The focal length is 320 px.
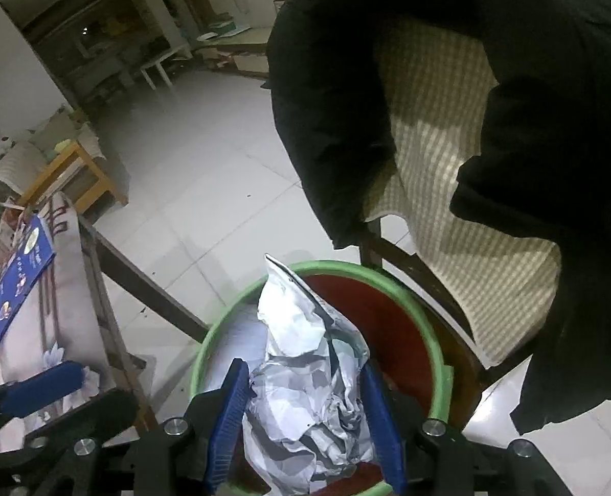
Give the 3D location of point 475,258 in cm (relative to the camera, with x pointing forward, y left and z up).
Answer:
(34.6, -20.8, -0.7)

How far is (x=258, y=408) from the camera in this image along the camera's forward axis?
0.10 metres

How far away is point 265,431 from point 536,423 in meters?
0.36

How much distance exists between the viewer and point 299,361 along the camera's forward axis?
0.321 ft

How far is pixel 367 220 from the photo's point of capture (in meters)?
0.51

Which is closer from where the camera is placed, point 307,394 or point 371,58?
point 307,394

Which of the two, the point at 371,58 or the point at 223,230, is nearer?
the point at 371,58

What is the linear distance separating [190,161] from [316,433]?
6.793ft

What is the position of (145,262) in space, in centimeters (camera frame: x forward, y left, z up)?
(144.7, 80.4, -5.5)

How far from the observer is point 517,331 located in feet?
0.91

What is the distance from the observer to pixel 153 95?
11.260 ft

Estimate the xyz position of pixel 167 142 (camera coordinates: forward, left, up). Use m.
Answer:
(2.247, 1.084, 0.870)

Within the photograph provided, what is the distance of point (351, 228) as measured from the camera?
509 mm

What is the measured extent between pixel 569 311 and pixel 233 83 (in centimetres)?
310.0

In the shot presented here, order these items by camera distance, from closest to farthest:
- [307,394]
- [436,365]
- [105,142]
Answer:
[307,394], [436,365], [105,142]

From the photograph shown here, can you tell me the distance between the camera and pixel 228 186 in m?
1.61

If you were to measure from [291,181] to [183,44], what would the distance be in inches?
141.77

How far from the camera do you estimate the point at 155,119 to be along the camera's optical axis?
2749 mm

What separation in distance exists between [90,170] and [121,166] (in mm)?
706

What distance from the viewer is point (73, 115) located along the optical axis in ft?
8.15

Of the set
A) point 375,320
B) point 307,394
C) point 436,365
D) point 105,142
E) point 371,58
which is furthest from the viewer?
point 105,142

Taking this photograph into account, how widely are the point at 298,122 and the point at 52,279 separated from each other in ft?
1.30

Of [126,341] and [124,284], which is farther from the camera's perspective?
[126,341]
